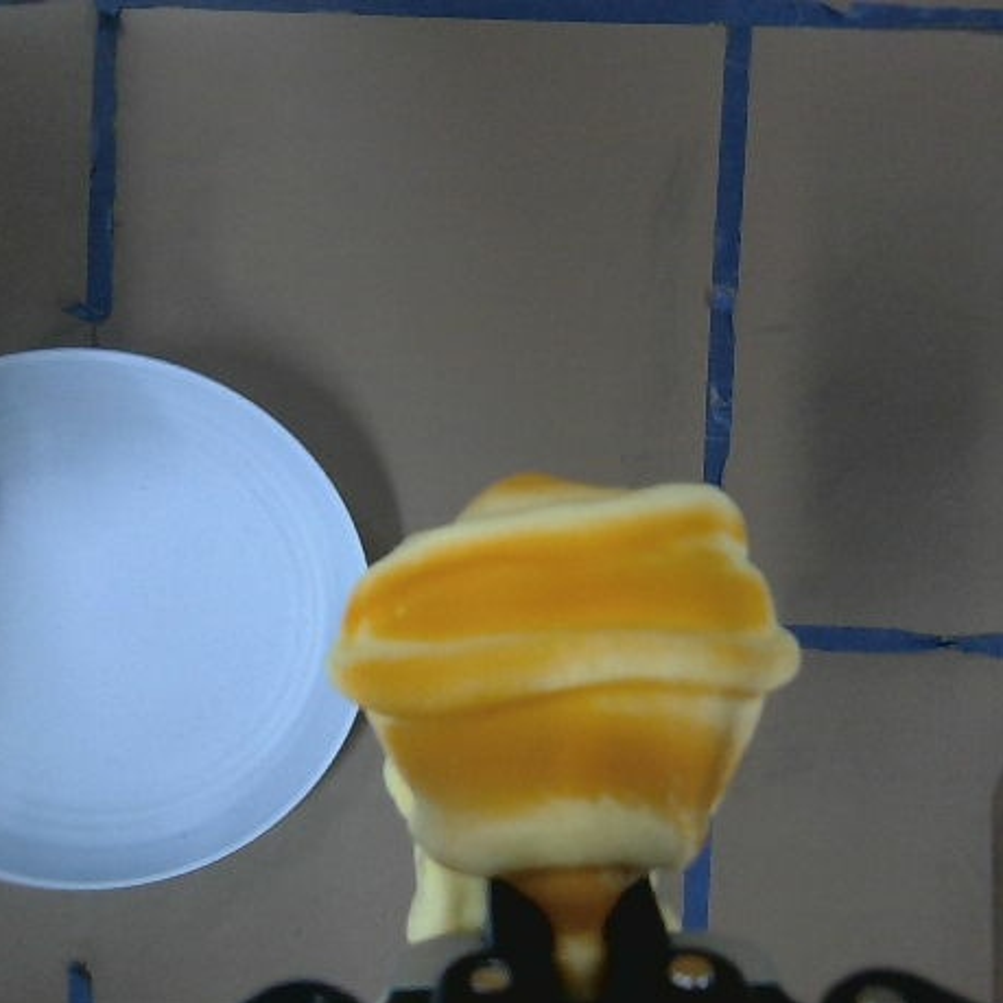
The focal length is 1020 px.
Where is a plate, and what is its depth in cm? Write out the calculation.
Location: (66, 623)
Edge pixels: (56, 887), (88, 350)
Apparent span = √((88 - 56)² + (887 - 350)²) = 538 px
Real span ≈ 20.9 cm
Distance from the camera = focal length × real span / apparent span = 1020 × 20.9 / 538 = 39.6 cm
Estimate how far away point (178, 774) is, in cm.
40.2
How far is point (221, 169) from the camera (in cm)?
39.6
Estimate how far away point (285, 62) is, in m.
0.393
